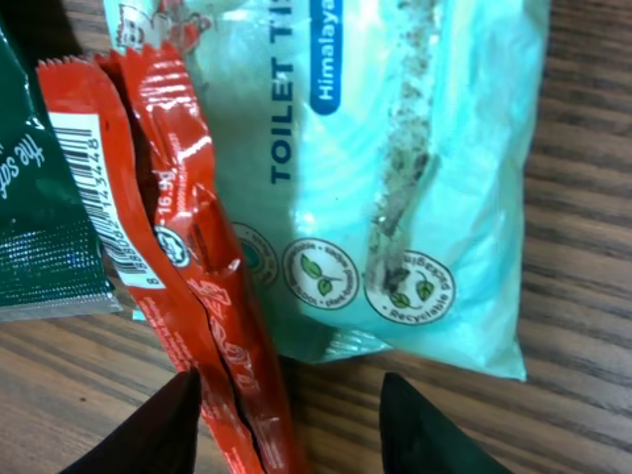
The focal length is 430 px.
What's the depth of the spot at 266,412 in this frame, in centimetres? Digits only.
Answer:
9.2
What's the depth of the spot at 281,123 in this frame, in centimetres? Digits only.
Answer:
6.3
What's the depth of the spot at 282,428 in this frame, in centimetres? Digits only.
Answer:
9.6
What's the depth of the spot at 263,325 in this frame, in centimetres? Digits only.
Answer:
8.0
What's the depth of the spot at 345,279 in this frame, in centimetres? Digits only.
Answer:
6.9
